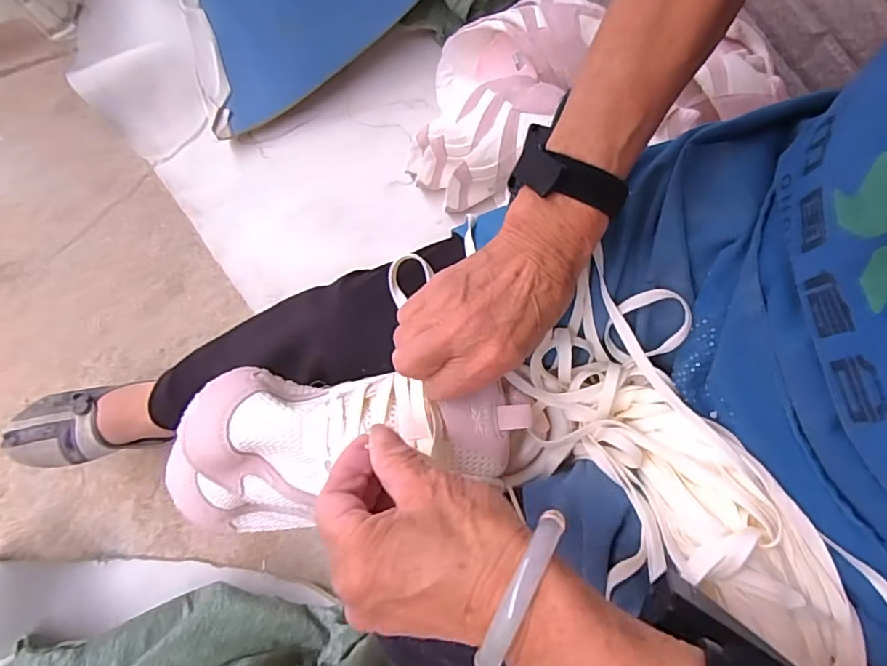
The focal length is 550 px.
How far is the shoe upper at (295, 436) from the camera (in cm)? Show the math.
Opposite edges: (172, 447), (510, 459)
True span ≈ 22.6 cm
Apparent span = √((510 - 172)² + (459 - 447)²) = 338 px
Depth = focal length × true span / apparent span = 550 × 22.6 / 338 = 36.8 cm
